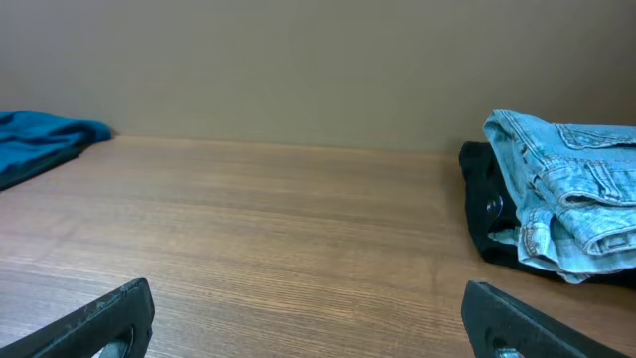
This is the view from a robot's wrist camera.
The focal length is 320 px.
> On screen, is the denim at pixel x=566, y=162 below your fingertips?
no
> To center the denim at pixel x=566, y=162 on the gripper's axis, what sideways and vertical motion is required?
right 247 mm and down 46 mm
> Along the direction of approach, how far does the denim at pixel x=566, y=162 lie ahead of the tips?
223 mm
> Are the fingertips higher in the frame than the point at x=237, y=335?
yes
